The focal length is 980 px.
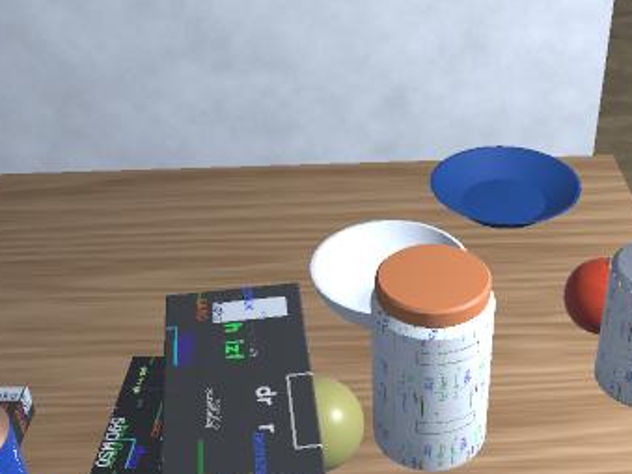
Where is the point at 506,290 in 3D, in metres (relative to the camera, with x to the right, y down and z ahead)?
(0.166, 0.046, 0.843)

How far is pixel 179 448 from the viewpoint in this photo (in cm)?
32.5

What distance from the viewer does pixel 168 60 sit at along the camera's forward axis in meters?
1.098

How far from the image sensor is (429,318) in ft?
1.956

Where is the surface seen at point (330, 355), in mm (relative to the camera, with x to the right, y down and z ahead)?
(12, 95, 784)

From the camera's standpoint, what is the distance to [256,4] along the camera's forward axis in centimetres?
106.1

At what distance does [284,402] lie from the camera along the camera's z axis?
0.340m

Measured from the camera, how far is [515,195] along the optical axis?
96.3cm

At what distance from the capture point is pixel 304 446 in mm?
322

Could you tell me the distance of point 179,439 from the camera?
1.077 ft

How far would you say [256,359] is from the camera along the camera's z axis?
360mm
